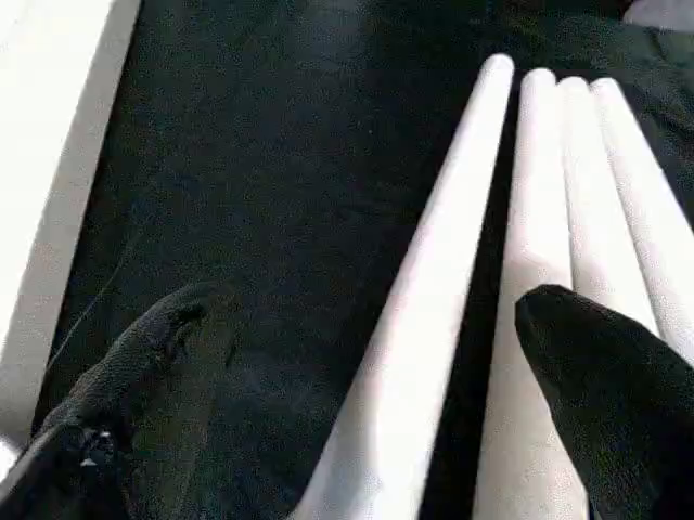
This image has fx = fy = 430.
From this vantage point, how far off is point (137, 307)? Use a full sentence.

The camera sees point (137, 307) at a depth of 236 millimetres.

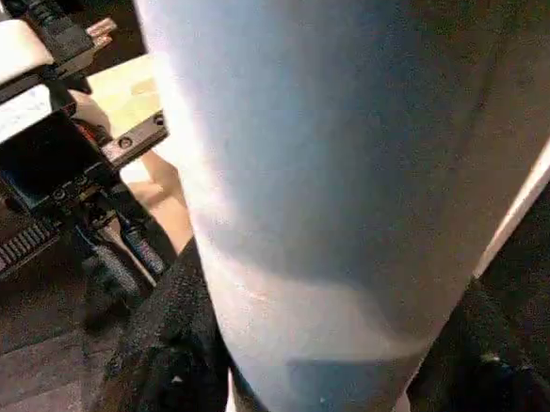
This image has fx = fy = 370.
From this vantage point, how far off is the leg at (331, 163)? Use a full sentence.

The camera sees the leg at (331, 163) at a depth of 41 millimetres.

